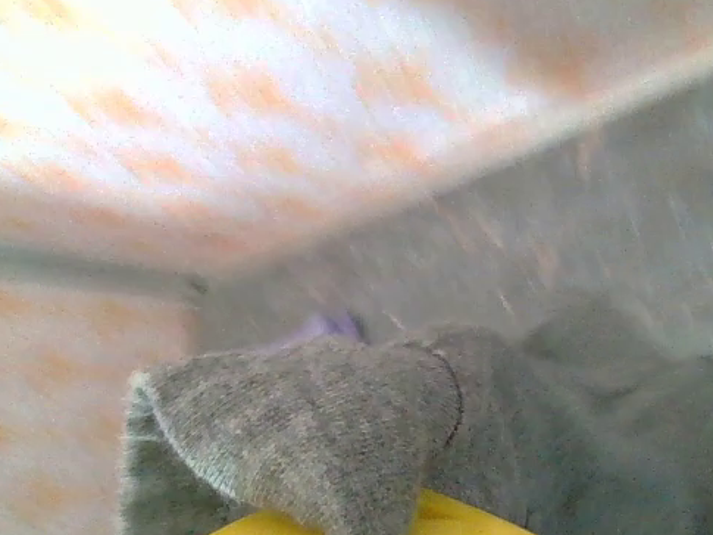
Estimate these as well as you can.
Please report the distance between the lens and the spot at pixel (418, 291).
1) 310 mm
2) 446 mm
2
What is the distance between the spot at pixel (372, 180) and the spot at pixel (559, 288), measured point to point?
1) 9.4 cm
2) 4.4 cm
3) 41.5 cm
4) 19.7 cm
4
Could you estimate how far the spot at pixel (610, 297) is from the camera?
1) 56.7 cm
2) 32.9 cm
2
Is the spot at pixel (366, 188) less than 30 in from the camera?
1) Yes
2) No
1
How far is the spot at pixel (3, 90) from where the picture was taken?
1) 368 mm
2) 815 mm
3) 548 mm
1
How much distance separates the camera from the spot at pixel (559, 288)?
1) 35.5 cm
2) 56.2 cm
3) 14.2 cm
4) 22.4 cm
1
